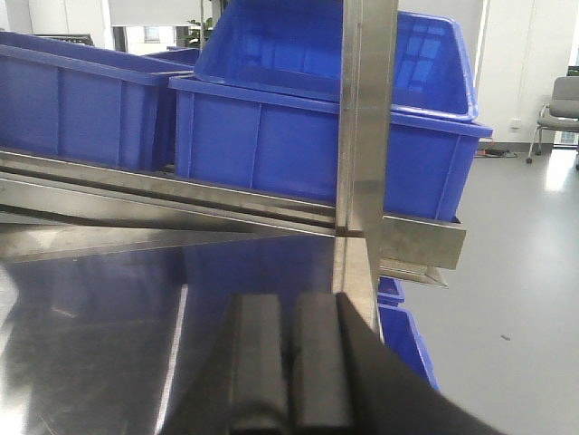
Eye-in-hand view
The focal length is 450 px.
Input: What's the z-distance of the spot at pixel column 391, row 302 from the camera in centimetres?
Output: 114
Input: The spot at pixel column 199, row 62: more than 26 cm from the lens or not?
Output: Yes.
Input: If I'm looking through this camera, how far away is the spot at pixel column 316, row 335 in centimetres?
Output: 10
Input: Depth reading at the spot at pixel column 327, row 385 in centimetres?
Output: 8
